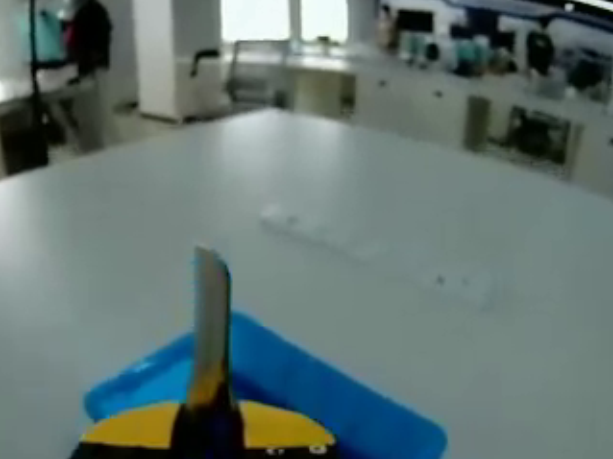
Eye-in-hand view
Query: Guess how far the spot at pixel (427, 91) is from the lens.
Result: Approx. 228.5 centimetres
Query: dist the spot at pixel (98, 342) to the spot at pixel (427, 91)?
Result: Approx. 237.2 centimetres
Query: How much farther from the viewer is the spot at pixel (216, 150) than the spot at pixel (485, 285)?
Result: Approx. 35.0 centimetres
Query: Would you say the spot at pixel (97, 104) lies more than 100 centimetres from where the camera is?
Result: Yes
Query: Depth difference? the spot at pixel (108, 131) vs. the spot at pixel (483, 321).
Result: Approx. 173.7 centimetres
